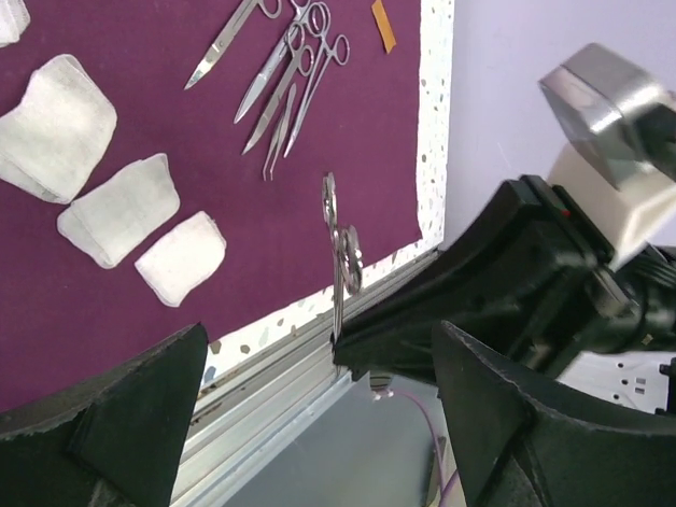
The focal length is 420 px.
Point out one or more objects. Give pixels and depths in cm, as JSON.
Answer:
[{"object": "held forceps", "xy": [341, 249], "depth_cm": 18.3}]

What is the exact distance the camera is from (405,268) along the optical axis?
682mm

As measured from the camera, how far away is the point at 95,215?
258mm

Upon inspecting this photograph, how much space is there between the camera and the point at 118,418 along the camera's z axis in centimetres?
8.6

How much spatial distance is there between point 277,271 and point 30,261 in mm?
210

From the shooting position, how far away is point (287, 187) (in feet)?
1.337

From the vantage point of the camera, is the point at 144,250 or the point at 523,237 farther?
the point at 144,250

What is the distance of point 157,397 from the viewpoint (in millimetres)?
105

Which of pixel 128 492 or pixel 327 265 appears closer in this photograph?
pixel 128 492

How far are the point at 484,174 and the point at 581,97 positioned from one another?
2.159 ft

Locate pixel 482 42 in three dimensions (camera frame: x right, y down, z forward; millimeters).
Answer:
(249, -364, 718)

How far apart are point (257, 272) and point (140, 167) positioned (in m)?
0.145

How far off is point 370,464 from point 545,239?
0.600 m

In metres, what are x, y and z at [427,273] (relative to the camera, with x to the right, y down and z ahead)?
(0.044, 0.010, 0.207)

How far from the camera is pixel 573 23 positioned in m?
0.643

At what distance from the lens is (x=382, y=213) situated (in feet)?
1.902

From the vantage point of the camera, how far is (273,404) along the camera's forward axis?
1.443 feet

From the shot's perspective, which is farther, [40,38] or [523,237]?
[40,38]
